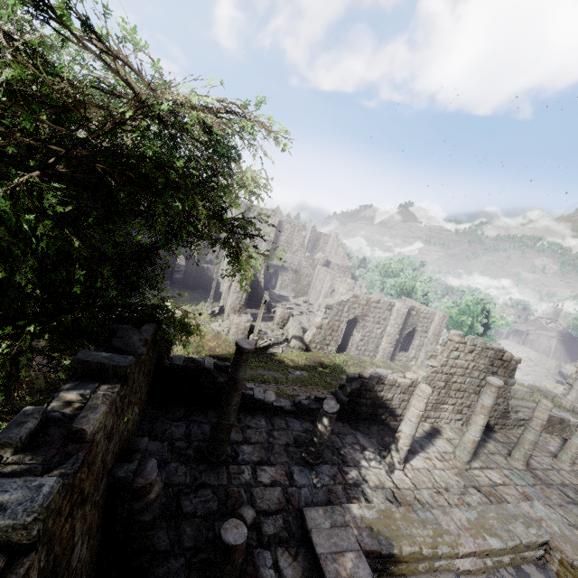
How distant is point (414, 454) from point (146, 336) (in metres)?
11.9

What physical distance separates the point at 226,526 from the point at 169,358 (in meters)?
6.50

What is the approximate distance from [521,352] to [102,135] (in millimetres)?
76413

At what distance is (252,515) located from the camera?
7.50 meters

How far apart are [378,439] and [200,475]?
7.72 meters

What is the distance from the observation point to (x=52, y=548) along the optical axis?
267 centimetres

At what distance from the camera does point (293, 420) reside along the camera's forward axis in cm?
1221

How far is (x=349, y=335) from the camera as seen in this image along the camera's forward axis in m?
27.6

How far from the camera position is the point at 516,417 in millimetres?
16531

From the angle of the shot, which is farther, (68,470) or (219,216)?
(219,216)

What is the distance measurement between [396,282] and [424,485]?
29.9m

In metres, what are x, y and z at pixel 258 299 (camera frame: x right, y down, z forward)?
(-3.53, 1.21, 33.75)

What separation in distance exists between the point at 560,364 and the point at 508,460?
189 ft

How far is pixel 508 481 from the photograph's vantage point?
39.3 ft

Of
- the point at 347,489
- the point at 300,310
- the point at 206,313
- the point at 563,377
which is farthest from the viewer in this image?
the point at 563,377

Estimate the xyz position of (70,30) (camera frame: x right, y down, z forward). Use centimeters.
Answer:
(-179, -213, 238)

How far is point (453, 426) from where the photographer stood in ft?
49.8

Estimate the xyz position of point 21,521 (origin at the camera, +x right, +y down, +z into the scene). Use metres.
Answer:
(-2.00, 1.74, 2.16)

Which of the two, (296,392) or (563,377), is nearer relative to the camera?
(296,392)

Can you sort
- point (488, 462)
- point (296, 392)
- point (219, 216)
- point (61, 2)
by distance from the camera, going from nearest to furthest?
point (61, 2), point (219, 216), point (488, 462), point (296, 392)

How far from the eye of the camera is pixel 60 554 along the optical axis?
9.57 ft

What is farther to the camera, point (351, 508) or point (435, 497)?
point (435, 497)

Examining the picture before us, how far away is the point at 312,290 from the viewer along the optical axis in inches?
1801
